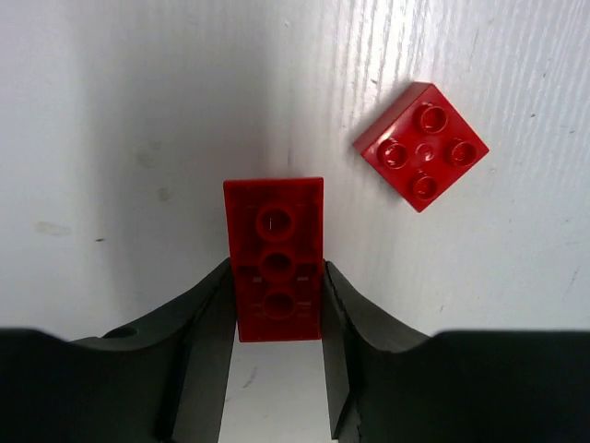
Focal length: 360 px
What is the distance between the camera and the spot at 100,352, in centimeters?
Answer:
approximately 4.3cm
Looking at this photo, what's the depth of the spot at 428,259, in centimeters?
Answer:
approximately 15.8cm
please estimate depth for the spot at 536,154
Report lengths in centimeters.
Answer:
approximately 14.0cm
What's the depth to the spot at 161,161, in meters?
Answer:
approximately 0.141m
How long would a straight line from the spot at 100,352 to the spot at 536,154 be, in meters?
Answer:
approximately 0.159m
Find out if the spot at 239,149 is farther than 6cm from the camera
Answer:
yes
